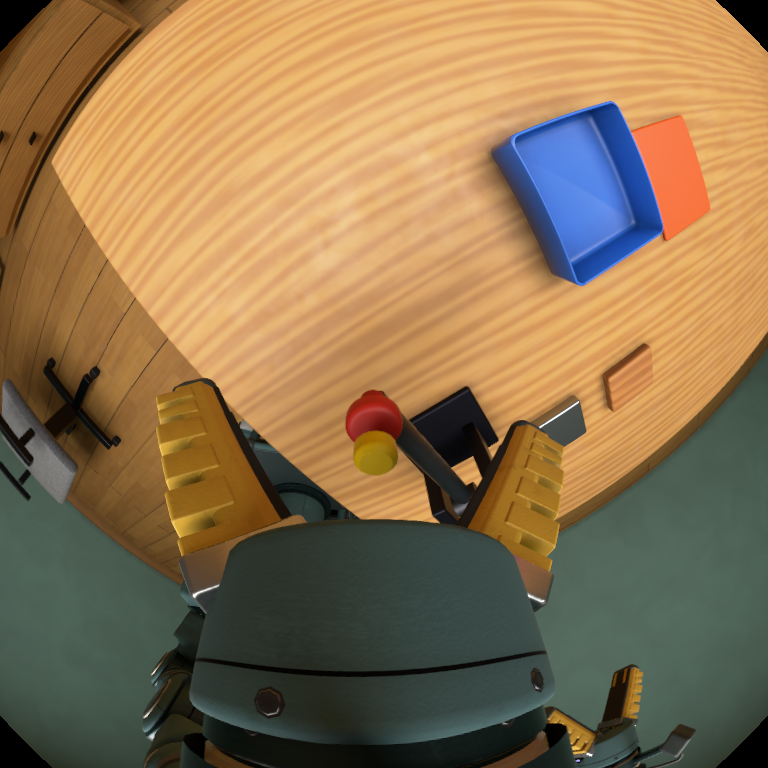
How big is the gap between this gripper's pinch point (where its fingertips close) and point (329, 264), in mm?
202

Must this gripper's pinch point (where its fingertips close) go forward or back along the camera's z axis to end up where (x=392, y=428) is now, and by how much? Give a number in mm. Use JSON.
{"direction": "forward", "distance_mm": 49}

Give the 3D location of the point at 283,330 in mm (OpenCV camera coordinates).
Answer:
(-101, -54, 293)

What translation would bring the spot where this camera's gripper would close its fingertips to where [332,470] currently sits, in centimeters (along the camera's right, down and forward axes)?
(-6.1, 9.5, 27.3)

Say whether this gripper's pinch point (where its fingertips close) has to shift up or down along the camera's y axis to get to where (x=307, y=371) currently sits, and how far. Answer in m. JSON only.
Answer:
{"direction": "up", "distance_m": 0.033}

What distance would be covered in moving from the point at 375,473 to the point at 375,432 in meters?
0.020

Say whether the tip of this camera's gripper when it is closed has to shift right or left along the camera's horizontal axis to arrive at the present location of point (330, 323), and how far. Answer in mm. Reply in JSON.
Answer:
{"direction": "left", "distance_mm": 45}

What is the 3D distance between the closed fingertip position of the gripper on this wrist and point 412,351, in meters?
0.207

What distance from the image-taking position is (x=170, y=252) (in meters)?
0.241

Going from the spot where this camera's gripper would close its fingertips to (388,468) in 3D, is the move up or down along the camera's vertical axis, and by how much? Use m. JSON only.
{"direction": "down", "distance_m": 0.021}

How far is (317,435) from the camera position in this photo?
0.359 meters

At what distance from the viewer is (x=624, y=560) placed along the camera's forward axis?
1448mm

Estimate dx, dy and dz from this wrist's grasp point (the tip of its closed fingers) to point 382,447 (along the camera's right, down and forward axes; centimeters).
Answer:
(0.6, 1.0, 2.3)

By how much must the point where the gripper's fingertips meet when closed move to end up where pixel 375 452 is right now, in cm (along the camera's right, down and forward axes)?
(0.3, 1.2, 2.2)

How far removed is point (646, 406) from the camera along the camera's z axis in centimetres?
37.9

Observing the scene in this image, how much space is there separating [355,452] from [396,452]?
0.064 ft

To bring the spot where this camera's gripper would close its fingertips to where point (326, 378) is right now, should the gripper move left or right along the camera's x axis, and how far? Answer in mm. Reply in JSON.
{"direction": "left", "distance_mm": 54}

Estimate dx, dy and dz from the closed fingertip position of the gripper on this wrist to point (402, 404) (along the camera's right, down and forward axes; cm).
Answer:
(2.8, 0.4, 22.8)

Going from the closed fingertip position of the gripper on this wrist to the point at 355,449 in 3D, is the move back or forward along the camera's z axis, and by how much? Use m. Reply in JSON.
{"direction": "forward", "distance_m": 0.027}

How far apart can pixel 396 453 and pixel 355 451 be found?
20 millimetres
